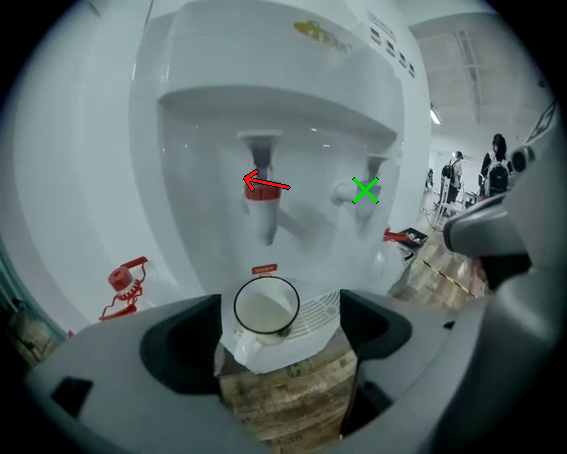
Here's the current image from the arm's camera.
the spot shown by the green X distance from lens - 12 centimeters
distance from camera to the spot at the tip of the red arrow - 11 centimeters
